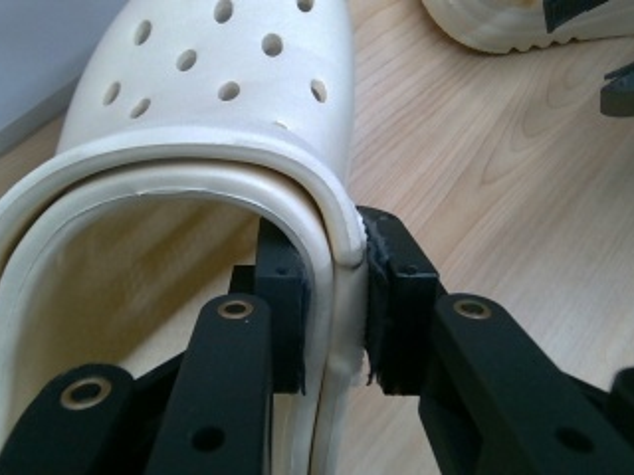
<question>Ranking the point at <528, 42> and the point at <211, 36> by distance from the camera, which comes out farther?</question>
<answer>the point at <528, 42></answer>
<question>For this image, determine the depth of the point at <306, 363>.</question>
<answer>9.1 cm</answer>
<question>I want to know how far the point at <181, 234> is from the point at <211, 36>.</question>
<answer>9.6 cm</answer>
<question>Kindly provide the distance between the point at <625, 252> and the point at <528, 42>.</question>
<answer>13.5 cm</answer>
